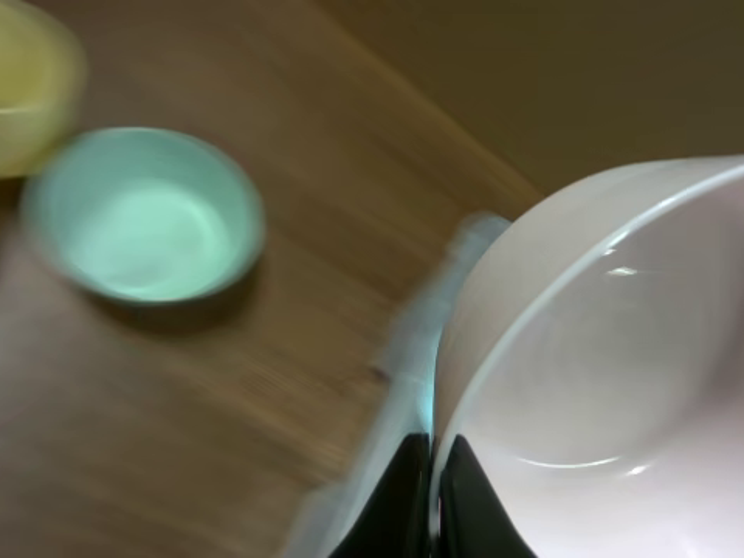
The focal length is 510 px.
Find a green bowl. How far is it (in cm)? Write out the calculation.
Position in the image: (144, 210)
Edge pixels: (143, 129), (143, 301)
Apparent span = 301 − 129 = 172 px
True span ≈ 11.3 cm
Distance from the camera = focal length × true span ÷ apparent span = 510 × 11.3 ÷ 172 = 33.5 cm
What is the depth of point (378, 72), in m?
0.523
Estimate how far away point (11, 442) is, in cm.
27.1
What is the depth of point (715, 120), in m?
0.459
